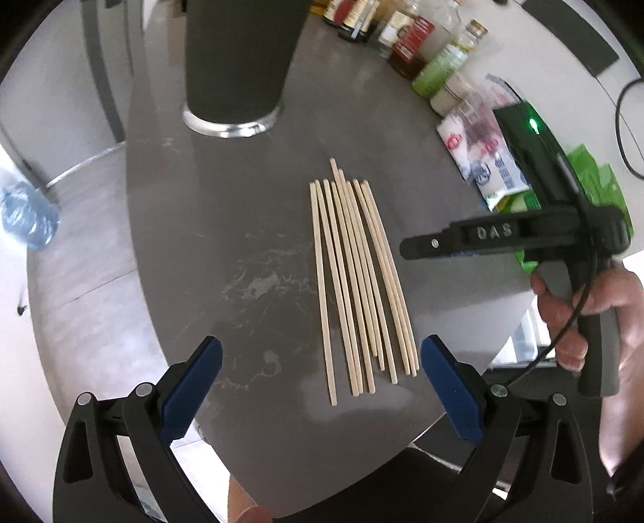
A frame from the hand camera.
depth order the point at [256, 430] vs the point at [186, 363] - farther	The point at [256, 430].
the point at [304, 56] range from camera	299 mm.
depth to the point at [221, 323]	173 mm.
the point at [262, 203] distance from viewpoint	208 mm.
the point at [148, 288] depth estimate	159 mm.
the point at [447, 134] depth from viewpoint	317 mm.
